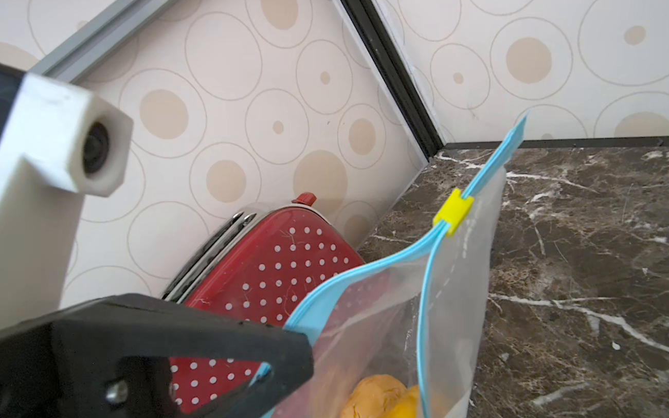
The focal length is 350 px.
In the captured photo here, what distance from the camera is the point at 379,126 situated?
644 millimetres

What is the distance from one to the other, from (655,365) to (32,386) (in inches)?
13.99

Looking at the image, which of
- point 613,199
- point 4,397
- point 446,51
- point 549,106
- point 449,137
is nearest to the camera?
point 4,397

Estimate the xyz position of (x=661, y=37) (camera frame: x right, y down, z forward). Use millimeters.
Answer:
(321, -155, 353)

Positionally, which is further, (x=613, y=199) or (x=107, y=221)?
(x=107, y=221)

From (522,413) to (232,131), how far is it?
46.8 cm

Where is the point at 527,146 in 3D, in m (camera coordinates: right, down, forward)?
(0.277, -0.081, 0.503)

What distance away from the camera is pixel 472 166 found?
538 millimetres

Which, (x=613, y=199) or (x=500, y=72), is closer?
(x=613, y=199)

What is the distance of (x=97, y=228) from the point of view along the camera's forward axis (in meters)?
0.44

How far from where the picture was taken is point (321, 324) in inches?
5.25

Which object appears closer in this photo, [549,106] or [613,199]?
[613,199]

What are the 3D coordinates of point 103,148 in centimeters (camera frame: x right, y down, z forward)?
(-8.3, -2.0, 12.7)

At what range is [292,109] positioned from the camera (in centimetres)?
55.7

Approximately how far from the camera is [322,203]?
59.9 centimetres

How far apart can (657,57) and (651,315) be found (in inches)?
10.00

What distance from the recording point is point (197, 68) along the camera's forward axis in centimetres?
48.4

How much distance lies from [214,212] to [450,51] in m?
0.41

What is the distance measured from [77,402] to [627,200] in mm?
448

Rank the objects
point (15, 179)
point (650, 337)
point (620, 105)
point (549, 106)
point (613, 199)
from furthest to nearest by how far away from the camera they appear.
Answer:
point (549, 106), point (620, 105), point (613, 199), point (650, 337), point (15, 179)

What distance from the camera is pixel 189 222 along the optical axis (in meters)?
0.49

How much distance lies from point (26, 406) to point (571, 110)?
56.5 centimetres

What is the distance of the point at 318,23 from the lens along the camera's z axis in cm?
56.5
